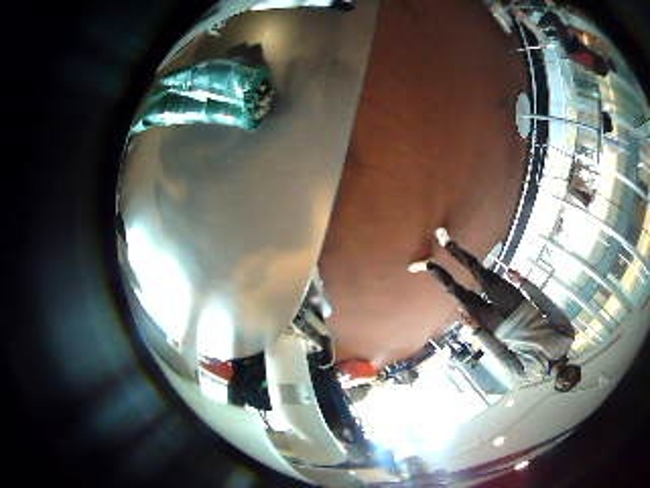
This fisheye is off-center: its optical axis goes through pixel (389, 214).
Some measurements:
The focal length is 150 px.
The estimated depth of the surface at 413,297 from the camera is 176 centimeters.
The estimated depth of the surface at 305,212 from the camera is 9 centimeters.
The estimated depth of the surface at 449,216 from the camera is 142 centimeters.
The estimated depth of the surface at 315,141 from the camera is 8 centimeters.
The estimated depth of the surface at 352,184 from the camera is 90 centimeters.
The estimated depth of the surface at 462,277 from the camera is 215 centimeters.
